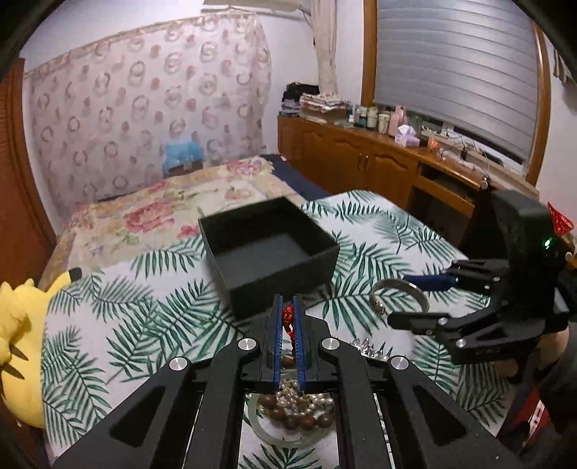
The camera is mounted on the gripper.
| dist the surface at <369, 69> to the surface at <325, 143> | 0.8 m |
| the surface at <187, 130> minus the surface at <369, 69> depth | 0.3 m |
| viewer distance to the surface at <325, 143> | 1.6 m |
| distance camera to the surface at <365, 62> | 1.3 m |
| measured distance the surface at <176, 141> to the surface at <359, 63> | 1.7 m |
